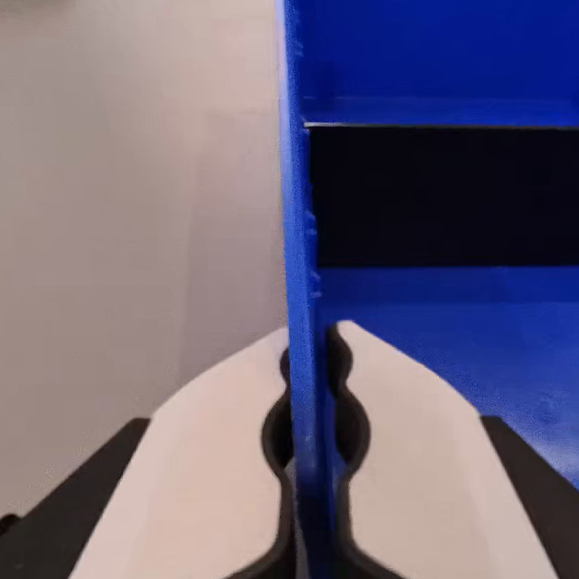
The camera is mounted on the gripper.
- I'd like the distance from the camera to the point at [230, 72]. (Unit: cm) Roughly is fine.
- Its depth is about 35 centimetres.
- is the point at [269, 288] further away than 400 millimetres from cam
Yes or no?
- no
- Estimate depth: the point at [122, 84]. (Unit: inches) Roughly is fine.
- About 14 inches from the camera.
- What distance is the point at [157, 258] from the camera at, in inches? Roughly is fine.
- Approximately 10 inches.
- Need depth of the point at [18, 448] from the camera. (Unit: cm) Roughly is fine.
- Roughly 20 centimetres.
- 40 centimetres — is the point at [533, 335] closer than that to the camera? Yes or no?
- yes
